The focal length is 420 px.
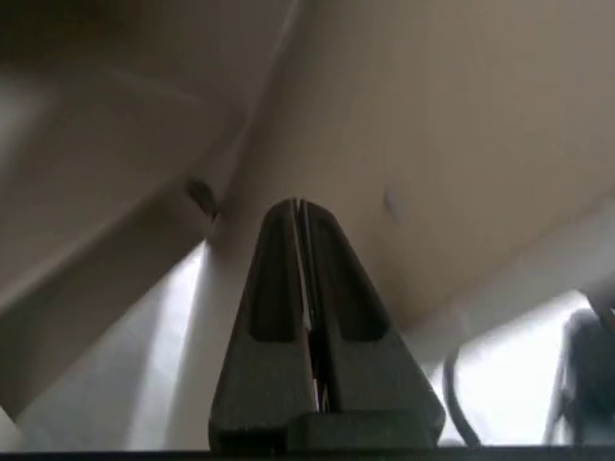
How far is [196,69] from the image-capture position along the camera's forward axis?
450mm

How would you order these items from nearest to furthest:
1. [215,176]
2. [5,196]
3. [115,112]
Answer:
[5,196], [115,112], [215,176]

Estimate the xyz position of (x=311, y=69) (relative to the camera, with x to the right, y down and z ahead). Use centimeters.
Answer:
(0.3, -15.2, 39.8)

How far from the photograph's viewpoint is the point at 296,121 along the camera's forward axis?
43.3cm

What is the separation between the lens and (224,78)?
441mm

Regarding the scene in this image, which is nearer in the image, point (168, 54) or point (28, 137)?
point (28, 137)

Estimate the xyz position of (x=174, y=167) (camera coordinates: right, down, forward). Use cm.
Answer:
(-12.4, -5.9, 38.0)

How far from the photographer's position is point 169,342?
0.682 m

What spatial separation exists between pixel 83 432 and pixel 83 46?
51.0cm

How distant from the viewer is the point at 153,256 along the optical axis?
1.994 feet

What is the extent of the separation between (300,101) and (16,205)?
27.1 centimetres

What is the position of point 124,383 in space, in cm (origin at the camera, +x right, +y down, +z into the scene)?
(-28.3, 23.7, 61.6)

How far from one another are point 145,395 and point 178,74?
478mm

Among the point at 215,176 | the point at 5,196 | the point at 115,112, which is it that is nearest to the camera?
the point at 5,196

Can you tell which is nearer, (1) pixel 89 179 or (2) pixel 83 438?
(1) pixel 89 179

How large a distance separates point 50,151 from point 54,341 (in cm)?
27.5

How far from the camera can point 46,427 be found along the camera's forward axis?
544 millimetres

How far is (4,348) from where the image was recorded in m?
0.454

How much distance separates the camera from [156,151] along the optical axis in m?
0.381

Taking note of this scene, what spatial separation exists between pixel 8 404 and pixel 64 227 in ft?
0.920

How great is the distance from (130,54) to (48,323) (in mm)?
342

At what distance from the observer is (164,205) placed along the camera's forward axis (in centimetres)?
63.7

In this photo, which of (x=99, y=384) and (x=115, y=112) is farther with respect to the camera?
(x=99, y=384)
